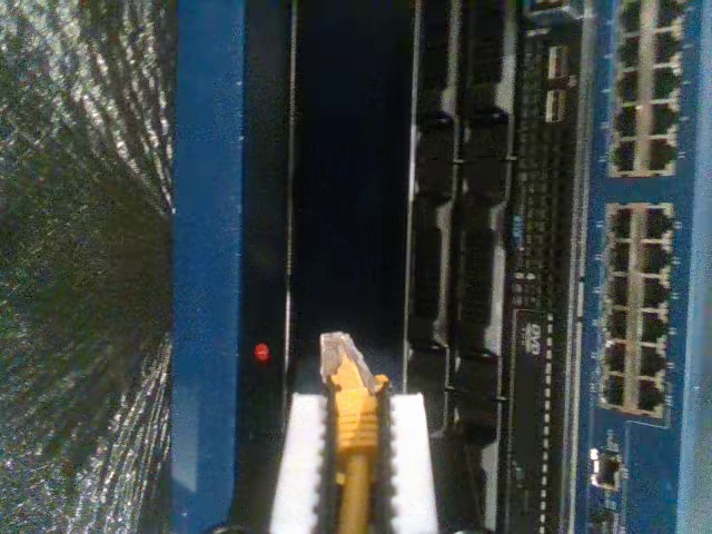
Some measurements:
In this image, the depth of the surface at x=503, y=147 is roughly 0.305 m.
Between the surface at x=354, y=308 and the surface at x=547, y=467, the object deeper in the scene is the surface at x=354, y=308.
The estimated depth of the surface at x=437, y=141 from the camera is 0.324 m.
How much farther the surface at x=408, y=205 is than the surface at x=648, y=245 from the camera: 0.063 m.
